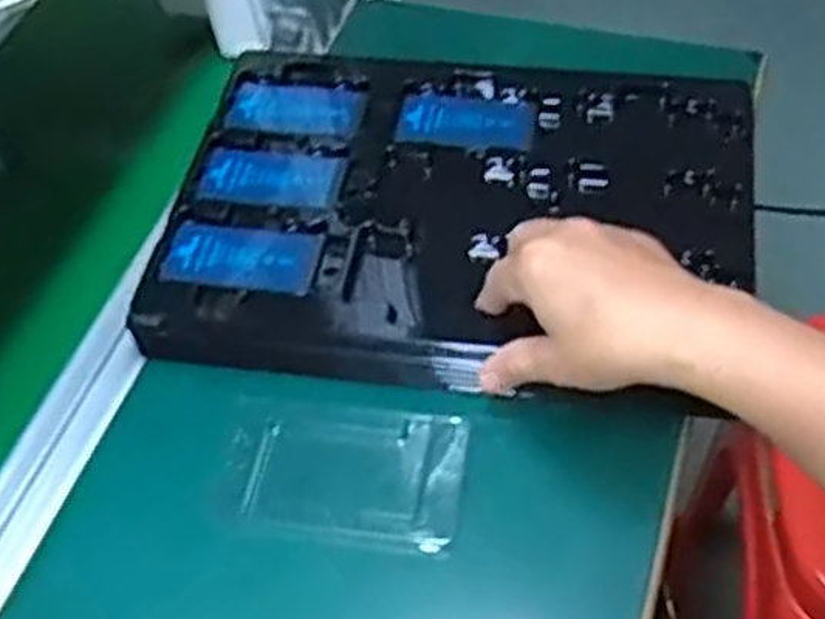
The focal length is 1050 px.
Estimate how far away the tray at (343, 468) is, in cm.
54.1
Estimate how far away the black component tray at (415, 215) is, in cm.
61.7
